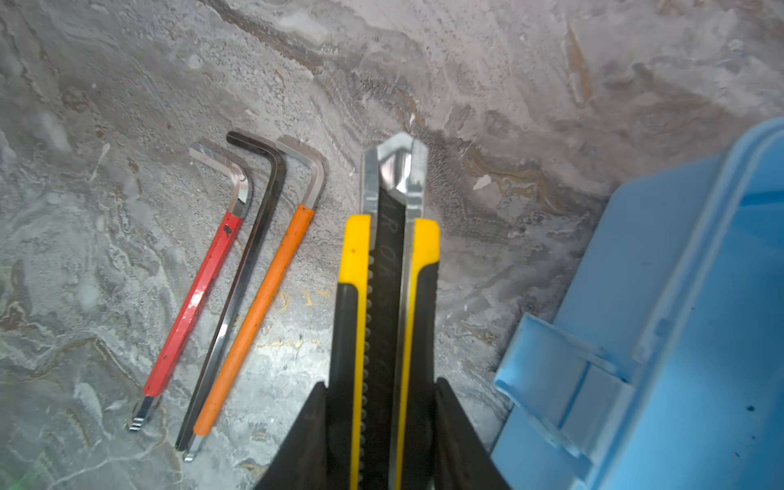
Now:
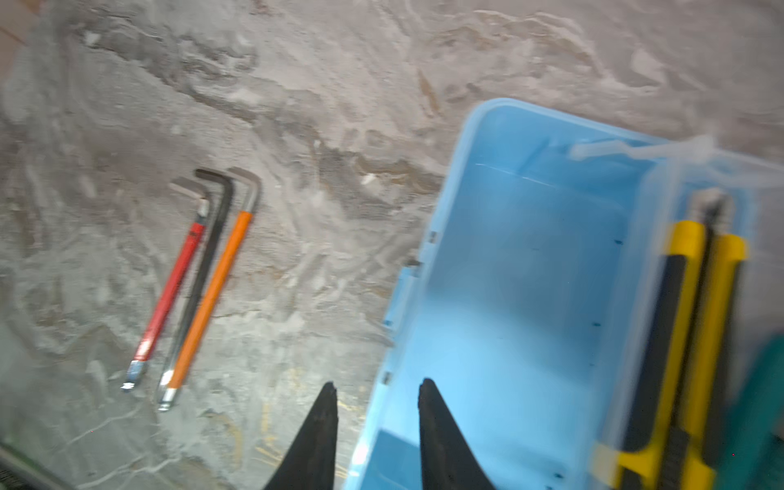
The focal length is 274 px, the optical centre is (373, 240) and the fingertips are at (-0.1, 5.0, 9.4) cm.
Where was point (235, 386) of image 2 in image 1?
[284, 434]
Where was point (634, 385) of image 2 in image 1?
out of view
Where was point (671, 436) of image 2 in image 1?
out of view
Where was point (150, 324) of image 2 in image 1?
[164, 344]
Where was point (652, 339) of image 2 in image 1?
out of view
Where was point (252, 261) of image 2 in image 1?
[310, 276]
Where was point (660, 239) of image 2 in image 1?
out of view
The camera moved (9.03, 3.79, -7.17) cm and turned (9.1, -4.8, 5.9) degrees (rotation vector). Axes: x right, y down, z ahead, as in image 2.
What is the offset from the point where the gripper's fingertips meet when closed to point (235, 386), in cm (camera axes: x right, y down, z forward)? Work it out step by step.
In image 1: (284, 434)
Lens distortion: small
Without the rotation = (284, 434) rotated by (-9.1, 4.8, -5.9) degrees = (323, 511)
Disparity in y = 511 − 386 = 125 px
Pixels from centre = 511 − 240 = 271 px
Depth = (focal length × move down − pixels from centre × move ahead) / disparity = (274 × 3.79 − 271 × (-7.17)) / 125 = (1038.46 − (-1943.07)) / 125 = 2981.53 / 125 = 23.9 cm
Right of the camera ≈ -11.9 cm
Down from the camera ≈ 11.8 cm
Offset = (right, down, depth) − fingertips = (-11.9, 11.8, 23.9) − (-0.1, 5.0, 9.4) = (-11.8, 6.8, 14.5) cm
Between the fingers? no
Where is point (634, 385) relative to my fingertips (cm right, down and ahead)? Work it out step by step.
In image 1: out of view, so can't triangulate
Estimated depth ≈ 12.4 cm
Right of the camera ≈ 11.9 cm
Down from the camera ≈ 6.1 cm
Offset = (right, down, depth) − fingertips = (11.9, 6.1, 12.4) − (-0.1, 5.0, 9.4) = (12.0, 1.1, 3.0) cm
Between the fingers? no
